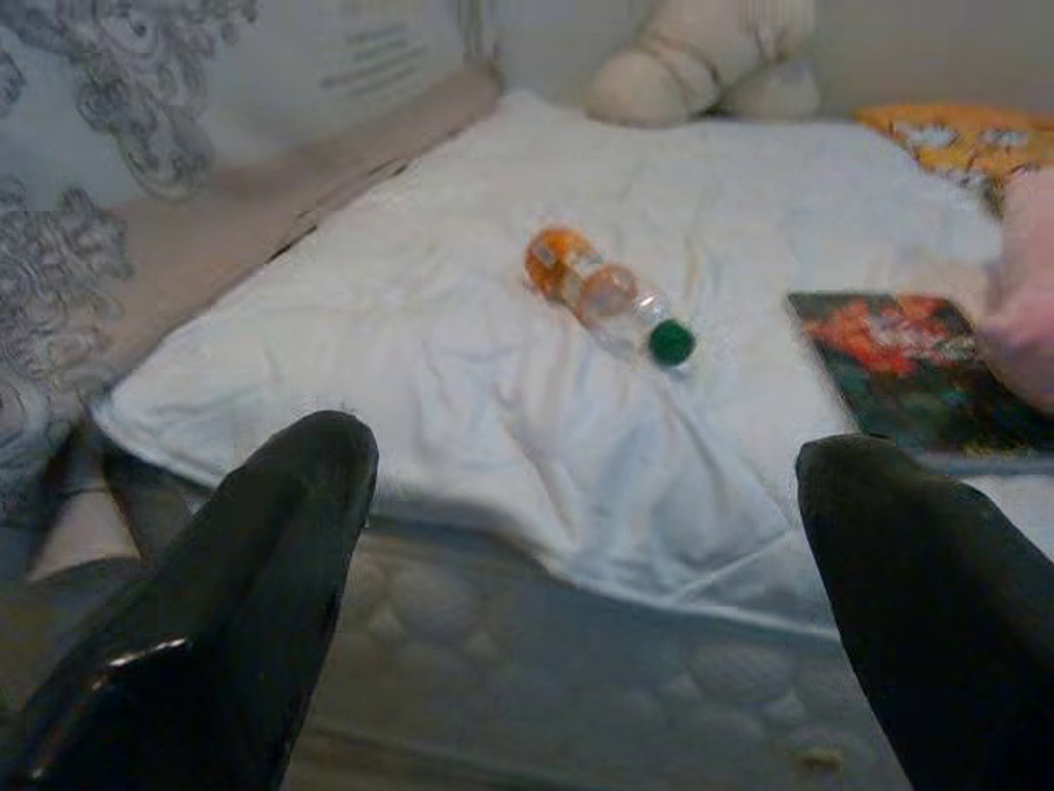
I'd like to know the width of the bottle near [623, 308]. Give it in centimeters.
5.9 cm
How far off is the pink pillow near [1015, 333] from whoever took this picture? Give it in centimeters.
39.7 cm
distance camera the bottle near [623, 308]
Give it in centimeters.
53.9 cm
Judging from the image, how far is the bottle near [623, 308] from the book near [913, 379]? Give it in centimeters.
21.9 cm
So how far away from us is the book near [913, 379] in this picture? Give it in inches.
19.2 in
